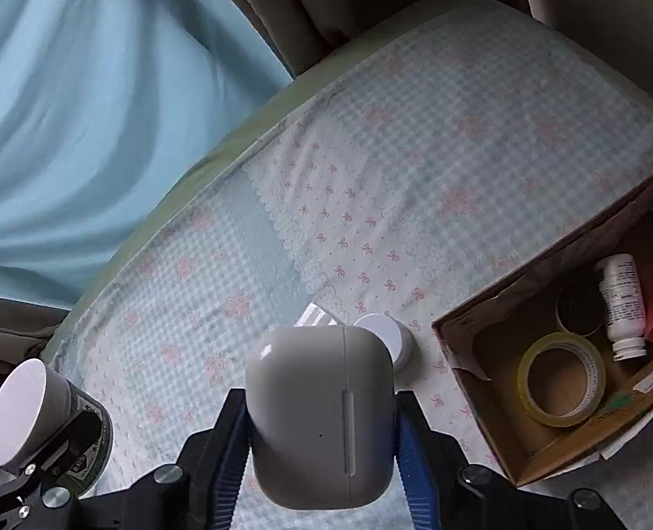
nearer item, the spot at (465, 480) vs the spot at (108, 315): the spot at (465, 480)
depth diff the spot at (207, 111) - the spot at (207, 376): 33cm
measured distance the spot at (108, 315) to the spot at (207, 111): 56cm
